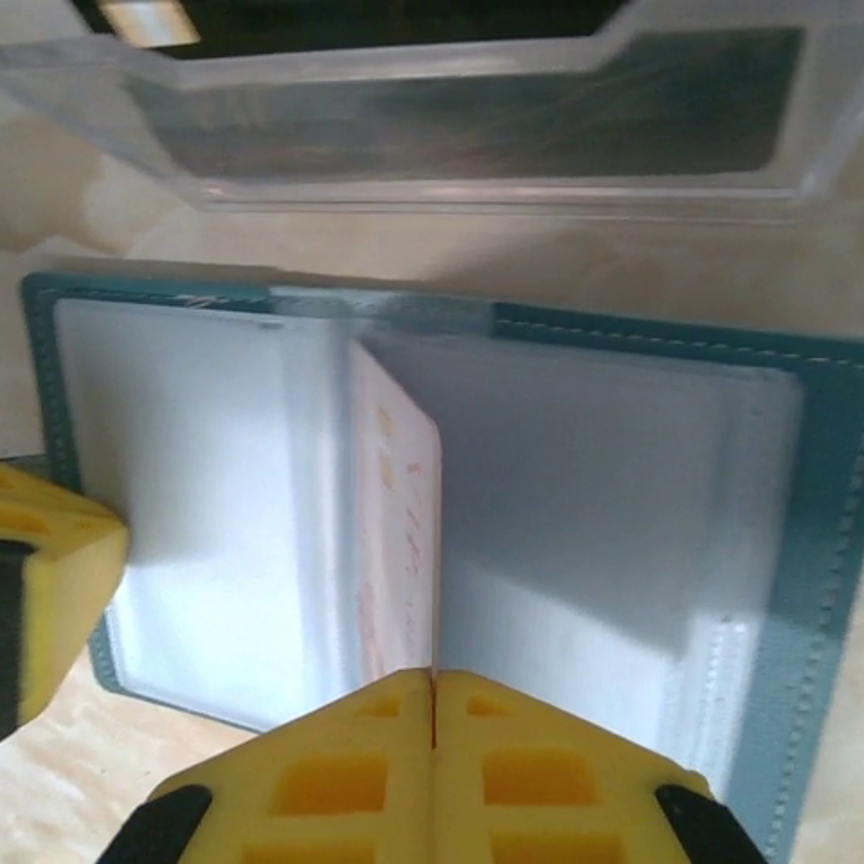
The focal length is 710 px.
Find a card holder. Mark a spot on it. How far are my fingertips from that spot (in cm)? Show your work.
Where the fingertips would meet: at (437, 707), depth ≈ 9.3 cm
Card holder: at (657, 490), depth ≈ 12.0 cm
Forward = object depth − fingertip depth = 12.0 − 9.3 = 2.7 cm
Right of the fingertips ≈ 3.8 cm
Down from the fingertips ≈ -2.7 cm
Distance = √(forward² + right² + down²) = √(2.7² + 3.8² + (-2.7)²) = 5.4 cm
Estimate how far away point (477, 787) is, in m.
0.063
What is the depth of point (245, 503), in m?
0.138
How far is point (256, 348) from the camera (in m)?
0.127
